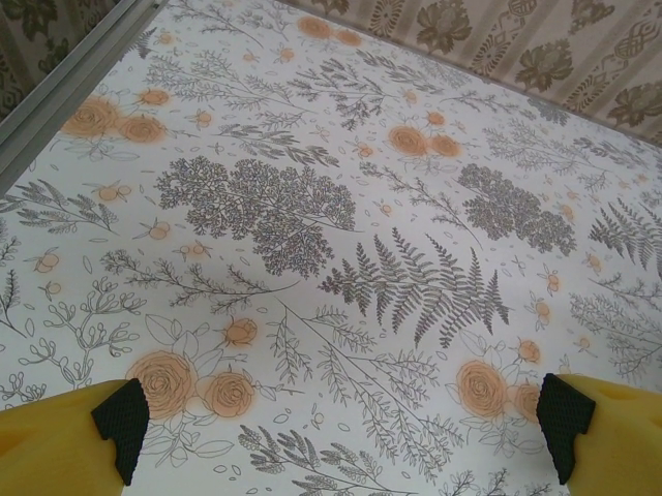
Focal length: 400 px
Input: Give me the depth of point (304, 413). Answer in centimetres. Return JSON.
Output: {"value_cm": 24.9}
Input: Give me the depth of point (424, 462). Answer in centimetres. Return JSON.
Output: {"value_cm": 25.3}
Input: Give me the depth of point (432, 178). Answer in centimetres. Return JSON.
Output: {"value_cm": 38.3}
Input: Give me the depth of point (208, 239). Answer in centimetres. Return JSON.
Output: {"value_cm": 29.1}
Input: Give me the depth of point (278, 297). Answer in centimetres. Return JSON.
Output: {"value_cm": 28.3}
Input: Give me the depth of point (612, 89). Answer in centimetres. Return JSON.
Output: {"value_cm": 51.6}
